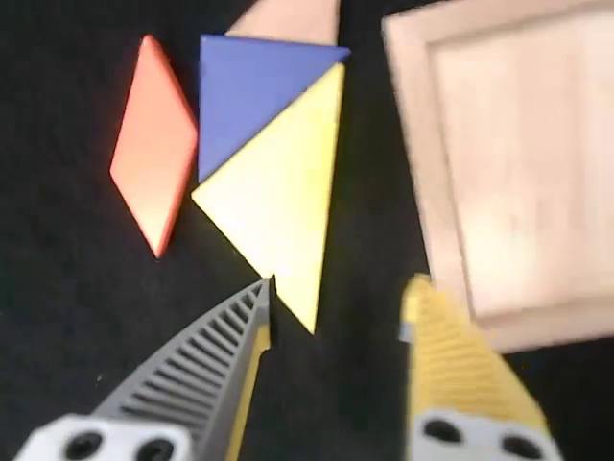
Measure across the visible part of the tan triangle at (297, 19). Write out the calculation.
Actual span: about 3.0 cm
Edge pixels: (240, 17), (337, 22)
Span in the image = sqrt((337 - 240)^2 + (22 - 17)^2) = 97 px
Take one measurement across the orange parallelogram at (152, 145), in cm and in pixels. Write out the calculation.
Actual span: about 2.6 cm
Edge pixels: (118, 137), (193, 155)
Span in the image = sqrt((193 - 118)^2 + (155 - 137)^2) = 77 px
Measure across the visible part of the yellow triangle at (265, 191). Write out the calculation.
Actual span: about 4.6 cm
Edge pixels: (201, 184), (329, 198)
Span in the image = sqrt((329 - 201)^2 + (198 - 184)^2) = 129 px
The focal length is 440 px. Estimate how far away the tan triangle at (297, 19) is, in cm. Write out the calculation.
Depth = focal length * actual span / span in the image = 440 * 3.0 / 97 = 13.6 cm
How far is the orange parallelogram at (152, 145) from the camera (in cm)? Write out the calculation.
Depth = focal length * actual span / span in the image = 440 * 2.6 / 77 = 14.9 cm
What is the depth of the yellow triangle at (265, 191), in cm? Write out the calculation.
Depth = focal length * actual span / span in the image = 440 * 4.6 / 129 = 15.7 cm
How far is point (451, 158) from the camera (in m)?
0.15
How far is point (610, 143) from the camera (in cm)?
14.6
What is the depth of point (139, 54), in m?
0.15
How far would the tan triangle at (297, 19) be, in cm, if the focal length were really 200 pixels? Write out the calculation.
Depth = focal length * actual span / span in the image = 200 * 3.0 / 97 = 6.2 cm
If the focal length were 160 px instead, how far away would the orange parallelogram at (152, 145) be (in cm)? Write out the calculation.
Depth = focal length * actual span / span in the image = 160 * 2.6 / 77 = 5.4 cm
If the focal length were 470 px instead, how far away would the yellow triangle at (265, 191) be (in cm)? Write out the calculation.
Depth = focal length * actual span / span in the image = 470 * 4.6 / 129 = 16.8 cm
